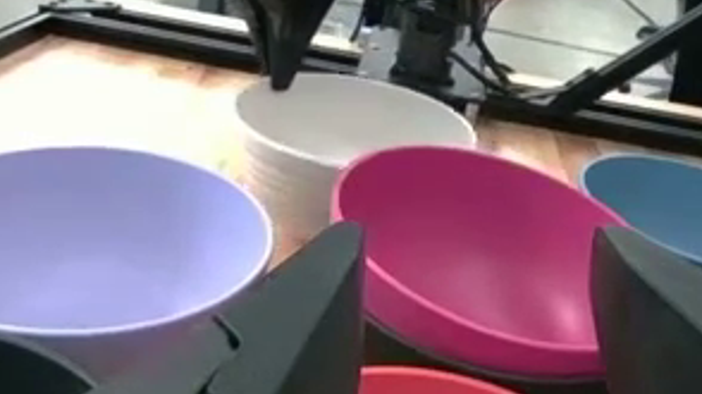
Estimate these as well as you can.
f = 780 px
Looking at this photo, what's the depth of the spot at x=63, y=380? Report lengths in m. 0.256 metres
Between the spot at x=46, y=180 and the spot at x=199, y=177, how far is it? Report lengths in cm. 7.3 centimetres
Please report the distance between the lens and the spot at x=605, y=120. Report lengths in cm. 75.8 centimetres
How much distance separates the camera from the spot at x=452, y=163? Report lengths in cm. 41.8 centimetres
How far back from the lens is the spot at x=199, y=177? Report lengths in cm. 40.5 centimetres
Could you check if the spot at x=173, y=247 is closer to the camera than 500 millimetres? yes
